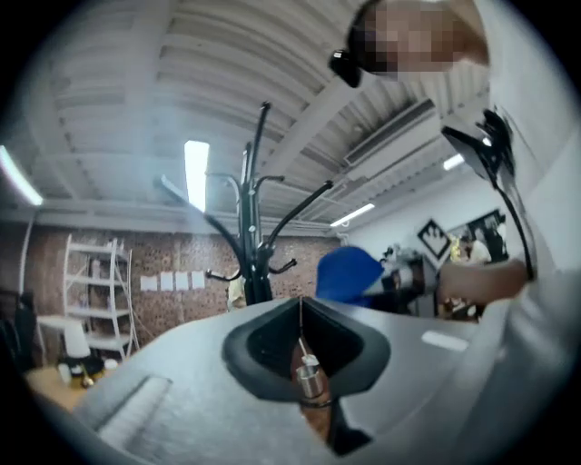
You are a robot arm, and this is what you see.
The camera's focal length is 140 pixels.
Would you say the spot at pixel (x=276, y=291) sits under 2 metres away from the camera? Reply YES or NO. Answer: NO
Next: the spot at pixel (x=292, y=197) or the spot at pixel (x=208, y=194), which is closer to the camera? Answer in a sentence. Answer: Of the spot at pixel (x=292, y=197) and the spot at pixel (x=208, y=194), the camera is closer to the spot at pixel (x=208, y=194).
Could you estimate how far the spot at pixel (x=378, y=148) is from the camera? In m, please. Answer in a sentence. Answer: The camera's distance to the spot at pixel (x=378, y=148) comes out to 1.48 metres.
